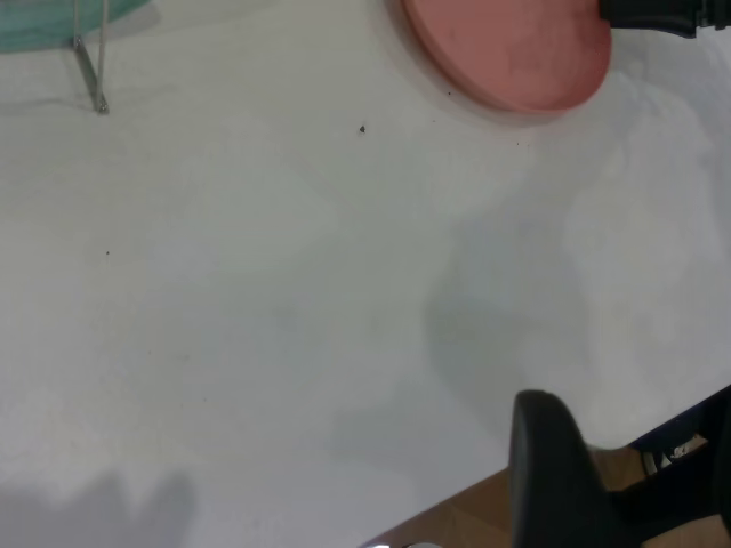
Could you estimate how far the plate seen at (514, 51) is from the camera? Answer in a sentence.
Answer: I'd estimate 0.389 m.
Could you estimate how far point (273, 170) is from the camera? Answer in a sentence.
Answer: I'd estimate 0.310 m.
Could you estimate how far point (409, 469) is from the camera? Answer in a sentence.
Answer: I'd estimate 0.300 m.
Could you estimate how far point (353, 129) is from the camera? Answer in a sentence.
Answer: I'd estimate 0.332 m.
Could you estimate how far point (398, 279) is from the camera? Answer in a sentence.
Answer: I'd estimate 0.327 m.
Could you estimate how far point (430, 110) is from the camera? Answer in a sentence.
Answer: I'd estimate 0.356 m.
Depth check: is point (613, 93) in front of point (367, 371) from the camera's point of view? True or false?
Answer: False.
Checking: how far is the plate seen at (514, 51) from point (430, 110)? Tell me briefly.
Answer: About 0.071 m, straight-line.
